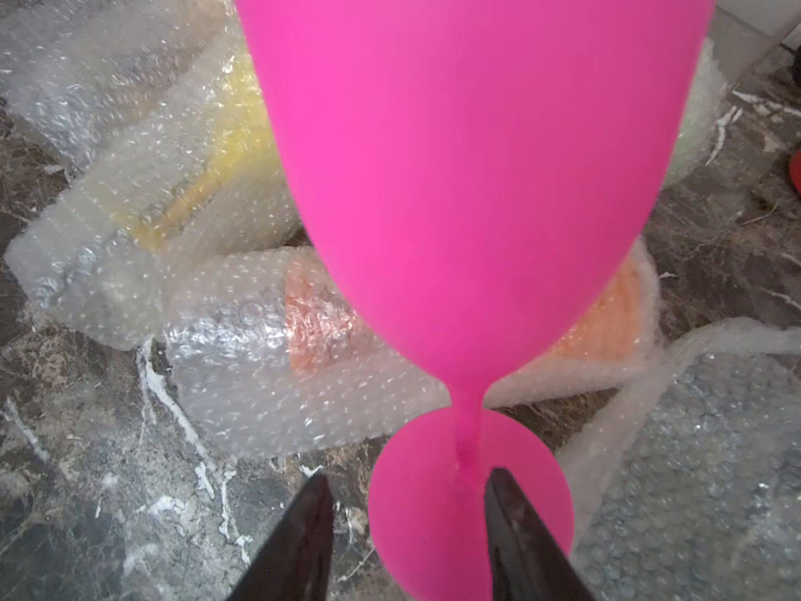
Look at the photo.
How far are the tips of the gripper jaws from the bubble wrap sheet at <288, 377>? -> roughly 0.095 meters
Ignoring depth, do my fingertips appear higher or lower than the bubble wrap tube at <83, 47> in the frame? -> lower
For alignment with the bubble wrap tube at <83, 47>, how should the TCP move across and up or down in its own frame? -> left by 0.198 meters and up by 0.095 meters
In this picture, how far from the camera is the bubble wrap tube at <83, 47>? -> roughly 0.235 meters
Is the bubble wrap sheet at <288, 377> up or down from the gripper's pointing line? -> down
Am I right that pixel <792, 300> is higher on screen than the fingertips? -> yes
